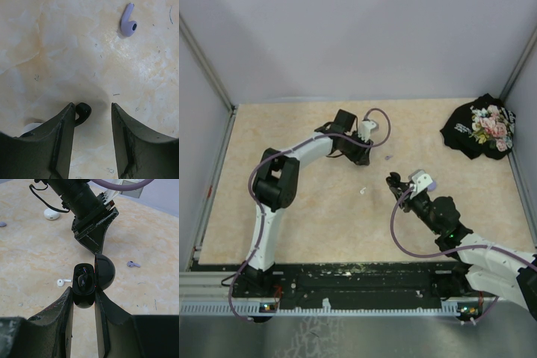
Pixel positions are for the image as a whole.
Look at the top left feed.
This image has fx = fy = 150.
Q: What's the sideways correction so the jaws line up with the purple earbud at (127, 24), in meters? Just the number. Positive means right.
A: 0.032
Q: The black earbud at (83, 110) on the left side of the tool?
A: yes
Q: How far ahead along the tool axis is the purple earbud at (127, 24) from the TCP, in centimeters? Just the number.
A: 5.4
